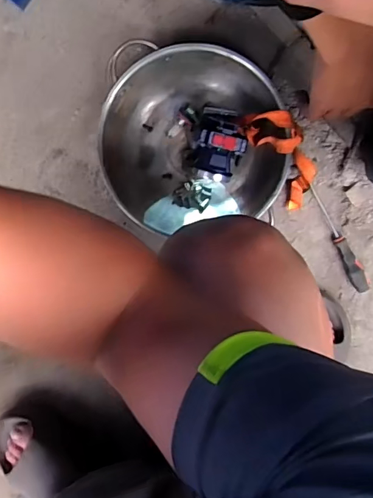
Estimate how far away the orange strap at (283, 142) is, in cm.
65.6
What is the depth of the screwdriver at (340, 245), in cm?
70.1
